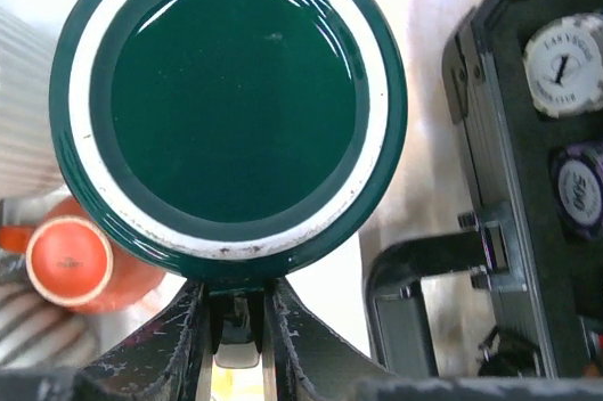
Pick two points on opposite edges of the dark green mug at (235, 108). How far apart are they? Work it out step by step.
Real span ≈ 7.8 cm
Edges: (50, 108), (405, 108)
Span in the image = 405 - 50 = 355 px
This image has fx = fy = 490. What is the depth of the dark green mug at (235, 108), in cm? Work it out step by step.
Depth = focal length · real span / span in the image = 490 · 7.8 / 355 = 10.8 cm
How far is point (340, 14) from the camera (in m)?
0.108
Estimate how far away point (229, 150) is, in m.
0.114
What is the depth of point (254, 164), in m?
0.114
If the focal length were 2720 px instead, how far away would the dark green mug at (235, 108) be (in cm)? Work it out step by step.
Depth = focal length · real span / span in the image = 2720 · 7.8 / 355 = 59.8 cm
